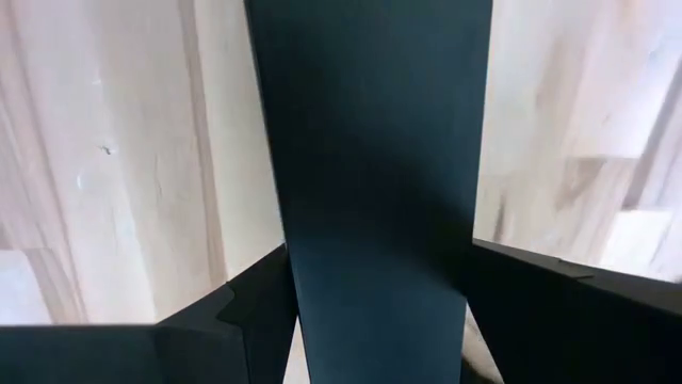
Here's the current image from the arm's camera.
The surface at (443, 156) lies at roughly 0.079 meters from the camera.
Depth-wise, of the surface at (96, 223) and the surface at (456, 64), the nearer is the surface at (456, 64).
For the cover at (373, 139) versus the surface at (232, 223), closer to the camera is the cover at (373, 139).
